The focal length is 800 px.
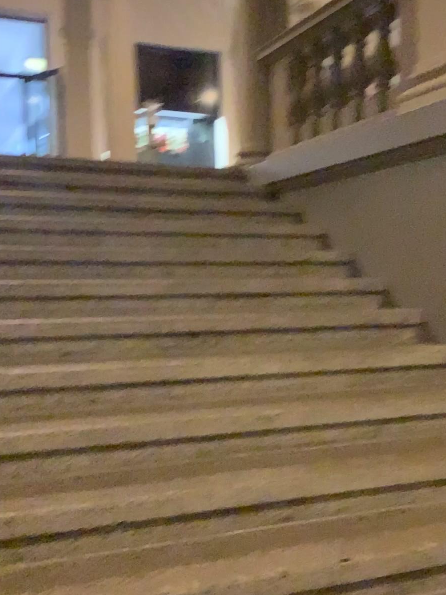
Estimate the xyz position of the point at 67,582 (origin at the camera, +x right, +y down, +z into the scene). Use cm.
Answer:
(-40, 73, 204)

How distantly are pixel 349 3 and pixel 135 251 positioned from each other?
6.84 feet

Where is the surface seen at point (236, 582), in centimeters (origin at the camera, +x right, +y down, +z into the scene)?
(4, 75, 208)

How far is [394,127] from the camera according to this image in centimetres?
376

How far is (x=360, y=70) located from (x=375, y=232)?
1200 millimetres

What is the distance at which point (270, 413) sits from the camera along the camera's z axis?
293 cm

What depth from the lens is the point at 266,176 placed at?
4.99m

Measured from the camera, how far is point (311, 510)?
2.47 metres

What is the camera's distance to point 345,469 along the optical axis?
2646 mm

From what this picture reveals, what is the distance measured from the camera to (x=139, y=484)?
2.45m

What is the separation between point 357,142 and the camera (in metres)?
4.09

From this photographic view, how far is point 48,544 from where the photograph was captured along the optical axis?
7.27 ft

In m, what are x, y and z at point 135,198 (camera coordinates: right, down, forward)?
(-0.52, -0.59, 4.89)

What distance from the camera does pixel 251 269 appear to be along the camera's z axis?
4066 mm
